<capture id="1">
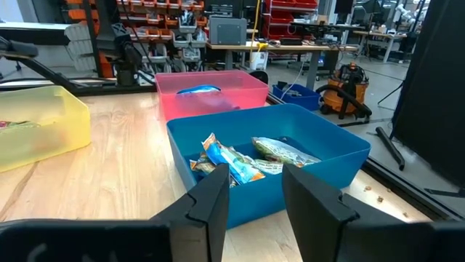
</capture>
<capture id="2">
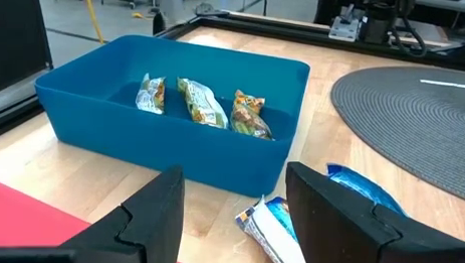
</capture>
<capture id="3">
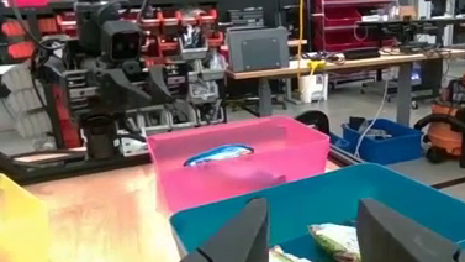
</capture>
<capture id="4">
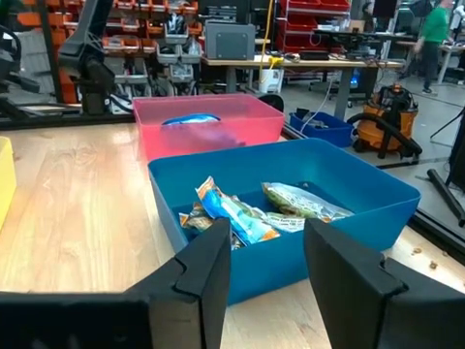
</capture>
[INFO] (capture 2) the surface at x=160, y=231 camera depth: 70mm
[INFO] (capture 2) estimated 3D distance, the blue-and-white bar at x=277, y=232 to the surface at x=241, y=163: 61mm
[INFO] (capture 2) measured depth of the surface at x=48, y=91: 283mm
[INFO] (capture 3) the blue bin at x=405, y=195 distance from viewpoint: 404mm
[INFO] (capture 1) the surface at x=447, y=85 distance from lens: 1522mm
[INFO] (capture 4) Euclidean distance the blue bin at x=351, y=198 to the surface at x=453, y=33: 4939mm
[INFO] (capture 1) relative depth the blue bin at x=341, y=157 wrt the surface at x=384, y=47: -3901mm
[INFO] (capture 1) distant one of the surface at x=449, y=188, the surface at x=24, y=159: The surface at x=449, y=188
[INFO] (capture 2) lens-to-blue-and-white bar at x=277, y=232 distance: 236mm
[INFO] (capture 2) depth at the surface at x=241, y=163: 270mm
